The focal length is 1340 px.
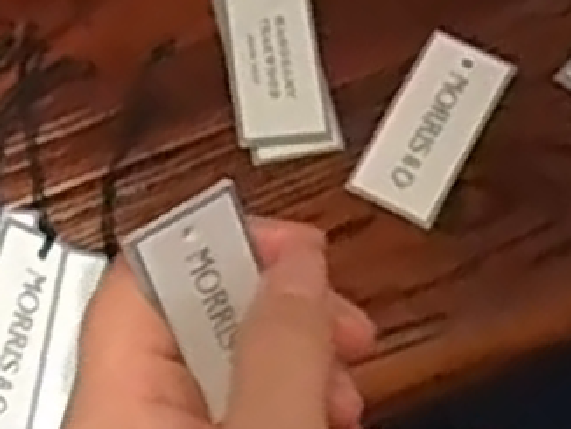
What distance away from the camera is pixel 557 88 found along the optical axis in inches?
15.35

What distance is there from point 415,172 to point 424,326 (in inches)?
1.71

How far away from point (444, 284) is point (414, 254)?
0.037 ft

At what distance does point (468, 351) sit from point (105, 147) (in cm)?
11.4

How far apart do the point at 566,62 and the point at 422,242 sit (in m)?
0.069

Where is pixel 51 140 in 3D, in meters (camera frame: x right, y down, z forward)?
(-0.066, -0.021, 0.375)

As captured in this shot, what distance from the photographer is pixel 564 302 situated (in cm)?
36.7

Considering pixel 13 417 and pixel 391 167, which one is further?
pixel 391 167

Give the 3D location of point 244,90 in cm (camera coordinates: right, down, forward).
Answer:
(-1.2, -3.5, 38.2)

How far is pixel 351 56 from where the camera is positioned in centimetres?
39.1

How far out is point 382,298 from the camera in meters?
0.365

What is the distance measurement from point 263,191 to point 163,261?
97mm

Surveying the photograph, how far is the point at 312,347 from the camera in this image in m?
0.271

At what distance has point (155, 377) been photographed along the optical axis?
274 millimetres

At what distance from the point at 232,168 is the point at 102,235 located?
41 mm

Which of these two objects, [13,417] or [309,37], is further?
[309,37]

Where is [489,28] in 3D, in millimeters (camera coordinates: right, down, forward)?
(59, -54, 398)

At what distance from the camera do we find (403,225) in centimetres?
37.1

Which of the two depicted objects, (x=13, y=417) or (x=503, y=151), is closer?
(x=13, y=417)

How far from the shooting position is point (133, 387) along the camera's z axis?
27.1cm

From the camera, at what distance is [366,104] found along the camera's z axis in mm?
386
